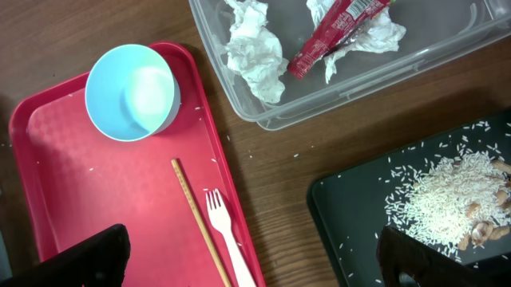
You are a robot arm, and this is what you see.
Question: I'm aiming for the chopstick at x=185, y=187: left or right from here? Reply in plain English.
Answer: For alignment with the chopstick at x=185, y=187, the direction of travel is left.

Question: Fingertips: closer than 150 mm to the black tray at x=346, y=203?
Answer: no

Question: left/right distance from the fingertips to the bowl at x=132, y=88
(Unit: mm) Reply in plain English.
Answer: The sideways correction needed to align the end effector with the bowl at x=132, y=88 is 170 mm to the left.

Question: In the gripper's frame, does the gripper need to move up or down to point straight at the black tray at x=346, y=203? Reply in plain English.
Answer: For pointing at the black tray at x=346, y=203, the required vertical shift in gripper coordinates is down.

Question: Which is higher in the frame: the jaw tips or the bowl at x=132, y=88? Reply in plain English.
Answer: The bowl at x=132, y=88 is higher in the frame.

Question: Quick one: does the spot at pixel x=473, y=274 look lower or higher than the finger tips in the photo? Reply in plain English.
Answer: In the photo, the spot at pixel x=473, y=274 appears lower than the finger tips.

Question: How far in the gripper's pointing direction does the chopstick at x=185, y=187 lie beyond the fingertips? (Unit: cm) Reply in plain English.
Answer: The forward distance from the fingertips along the gripper's axis to the chopstick at x=185, y=187 is 21.5 cm.

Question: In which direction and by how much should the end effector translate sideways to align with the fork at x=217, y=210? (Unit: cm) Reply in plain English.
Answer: The lateral move that lines the hand up with the fork at x=217, y=210 is 4.7 cm to the left.

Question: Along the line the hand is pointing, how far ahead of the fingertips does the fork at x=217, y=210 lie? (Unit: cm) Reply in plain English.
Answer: Only counting the approach direction, the fork at x=217, y=210 is forward of the fingertip plane by 19.3 cm.

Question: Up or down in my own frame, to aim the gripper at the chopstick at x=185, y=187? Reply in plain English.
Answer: To aim directly at the chopstick at x=185, y=187, the end effector must shift, in its own frame, down.

